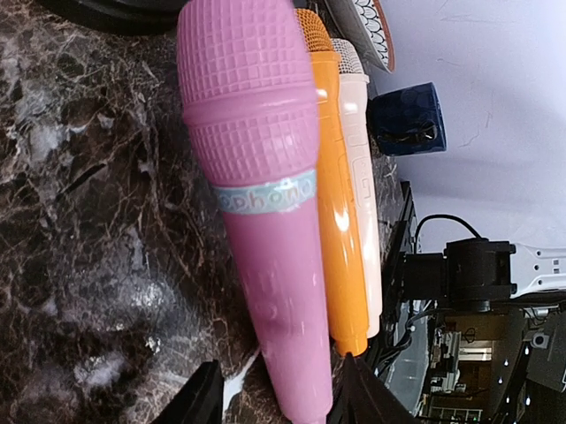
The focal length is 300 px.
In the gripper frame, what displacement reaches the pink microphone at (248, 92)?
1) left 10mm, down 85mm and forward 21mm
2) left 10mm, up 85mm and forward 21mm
2)
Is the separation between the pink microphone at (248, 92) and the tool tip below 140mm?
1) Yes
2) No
1)
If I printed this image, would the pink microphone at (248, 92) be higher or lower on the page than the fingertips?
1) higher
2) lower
1)
